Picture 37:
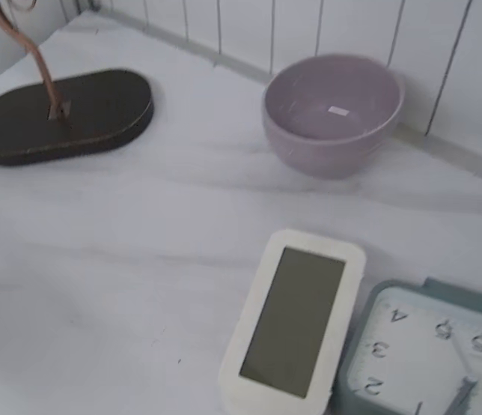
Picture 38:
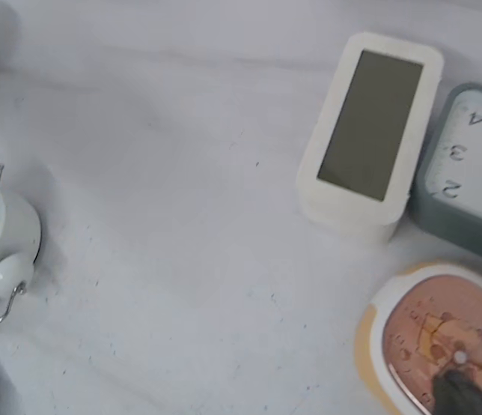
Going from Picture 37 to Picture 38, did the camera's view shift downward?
Yes.
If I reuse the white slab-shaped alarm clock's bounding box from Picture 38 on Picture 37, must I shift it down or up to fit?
Down.
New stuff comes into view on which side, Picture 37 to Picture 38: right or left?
Left.
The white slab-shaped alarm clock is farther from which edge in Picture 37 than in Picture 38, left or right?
Right.
